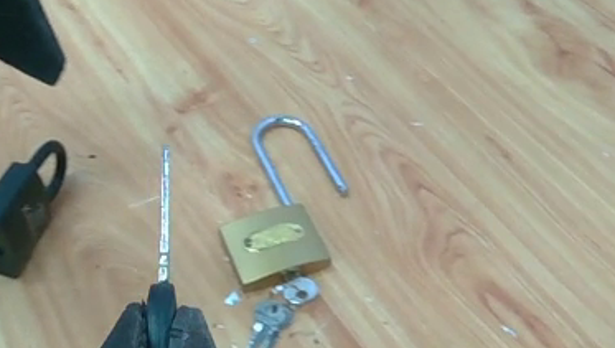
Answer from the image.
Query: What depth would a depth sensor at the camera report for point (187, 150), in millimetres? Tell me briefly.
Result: 493mm or so.
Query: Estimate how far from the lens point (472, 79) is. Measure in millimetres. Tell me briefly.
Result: Looks like 558mm.
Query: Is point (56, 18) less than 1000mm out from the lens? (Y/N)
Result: Y.
